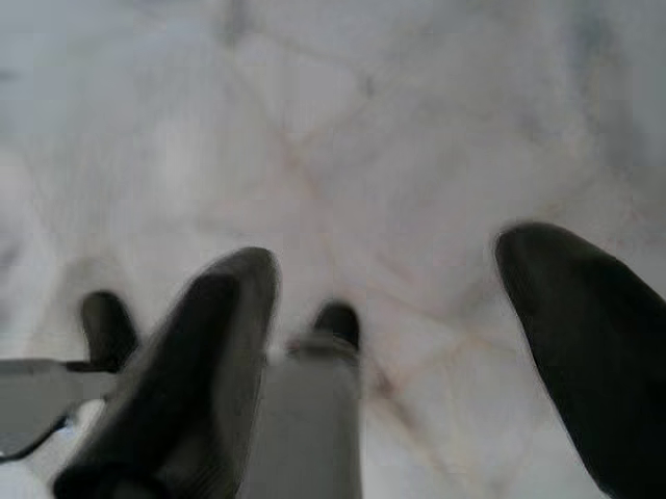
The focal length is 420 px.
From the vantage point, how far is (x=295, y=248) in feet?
2.07

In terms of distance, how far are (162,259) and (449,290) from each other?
0.44m

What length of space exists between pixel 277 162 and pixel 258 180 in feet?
0.13

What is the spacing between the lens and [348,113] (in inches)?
25.31

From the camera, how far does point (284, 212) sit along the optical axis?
0.64 m

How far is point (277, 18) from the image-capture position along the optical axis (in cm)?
66.3

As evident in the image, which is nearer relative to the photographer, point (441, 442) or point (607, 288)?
point (607, 288)

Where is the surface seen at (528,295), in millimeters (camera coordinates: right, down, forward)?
(41, 11, 85)

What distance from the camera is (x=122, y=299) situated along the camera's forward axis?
643 mm

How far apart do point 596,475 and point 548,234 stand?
0.152 feet

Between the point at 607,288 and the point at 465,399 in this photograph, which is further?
the point at 465,399

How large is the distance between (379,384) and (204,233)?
34.7 centimetres

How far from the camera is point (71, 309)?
0.65 m

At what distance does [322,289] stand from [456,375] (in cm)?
23.4

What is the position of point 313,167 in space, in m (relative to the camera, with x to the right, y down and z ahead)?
(-0.021, -0.112, 0.639)

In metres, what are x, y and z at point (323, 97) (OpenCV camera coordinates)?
(-0.007, -0.224, 0.647)

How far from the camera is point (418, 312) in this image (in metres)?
0.61

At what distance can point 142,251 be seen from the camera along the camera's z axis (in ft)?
2.12

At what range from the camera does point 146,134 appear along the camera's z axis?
66.2cm

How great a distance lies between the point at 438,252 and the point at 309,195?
0.21 metres

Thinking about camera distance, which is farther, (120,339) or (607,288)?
(120,339)
